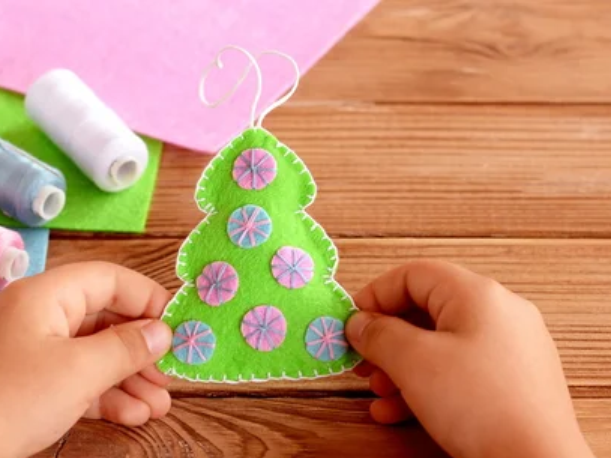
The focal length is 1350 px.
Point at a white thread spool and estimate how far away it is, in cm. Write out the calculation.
Pixel: (87, 129)
Edge pixels: (36, 80), (137, 180)
Apparent size = sqrt((137 - 36)^2 + (180 - 80)^2) = 142 px
True size ≈ 5.5 cm
Depth = focal length * true size / apparent size = 1350 * 5.5 / 142 = 52.3 cm
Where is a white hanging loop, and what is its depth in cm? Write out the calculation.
Pixel: (242, 78)
Edge pixels: (198, 83), (300, 78)
Apparent size = sqrt((300 - 198)^2 + (83 - 78)^2) = 102 px
True size ≈ 3.6 cm
Depth = focal length * true size / apparent size = 1350 * 3.6 / 102 = 47.6 cm
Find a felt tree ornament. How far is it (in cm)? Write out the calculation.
Pixel: (258, 274)
Edge pixels: (246, 54), (258, 379)
Apparent size = sqrt((258 - 246)^2 + (379 - 54)^2) = 325 px
True size ≈ 10.7 cm
Depth = focal length * true size / apparent size = 1350 * 10.7 / 325 = 44.4 cm
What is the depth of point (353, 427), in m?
0.45
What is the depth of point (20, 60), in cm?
57.3
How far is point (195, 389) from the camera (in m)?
0.46
